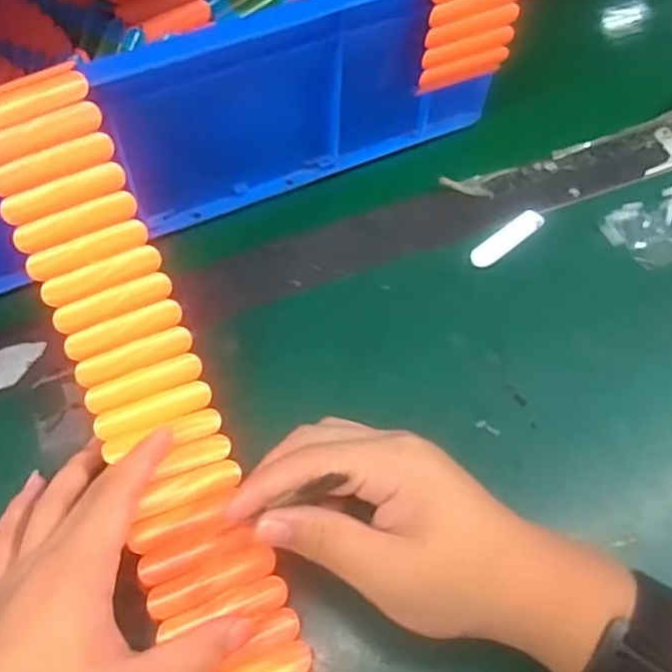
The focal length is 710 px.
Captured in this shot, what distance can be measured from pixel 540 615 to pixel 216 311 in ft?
0.791

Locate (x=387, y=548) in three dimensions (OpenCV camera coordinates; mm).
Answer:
(21, 86, 299)

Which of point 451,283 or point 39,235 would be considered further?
point 451,283

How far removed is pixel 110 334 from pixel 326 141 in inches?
7.95

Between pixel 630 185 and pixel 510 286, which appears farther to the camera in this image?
pixel 630 185

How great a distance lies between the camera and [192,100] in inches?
15.66

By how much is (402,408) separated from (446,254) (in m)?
0.111

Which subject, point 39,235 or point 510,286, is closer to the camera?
point 39,235

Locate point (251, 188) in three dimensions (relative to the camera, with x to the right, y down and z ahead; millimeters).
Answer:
(-58, -102, 487)

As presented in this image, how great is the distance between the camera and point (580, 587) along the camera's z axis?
299mm

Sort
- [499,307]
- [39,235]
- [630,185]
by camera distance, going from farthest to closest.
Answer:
[630,185] → [499,307] → [39,235]

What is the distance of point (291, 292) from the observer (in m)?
0.453

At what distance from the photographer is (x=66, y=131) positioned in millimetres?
349

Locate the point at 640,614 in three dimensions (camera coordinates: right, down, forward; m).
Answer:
(0.122, 0.111, 0.301)

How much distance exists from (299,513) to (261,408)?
0.116m

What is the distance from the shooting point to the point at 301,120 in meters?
0.453

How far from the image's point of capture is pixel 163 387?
0.388m

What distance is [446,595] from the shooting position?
296mm

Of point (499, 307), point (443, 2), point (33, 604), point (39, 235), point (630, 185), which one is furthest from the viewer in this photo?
point (630, 185)

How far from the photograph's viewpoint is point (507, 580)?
0.969ft

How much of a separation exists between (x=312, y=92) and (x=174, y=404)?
0.207 m

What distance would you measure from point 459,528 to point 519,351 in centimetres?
16.5

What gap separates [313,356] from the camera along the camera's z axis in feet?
1.430
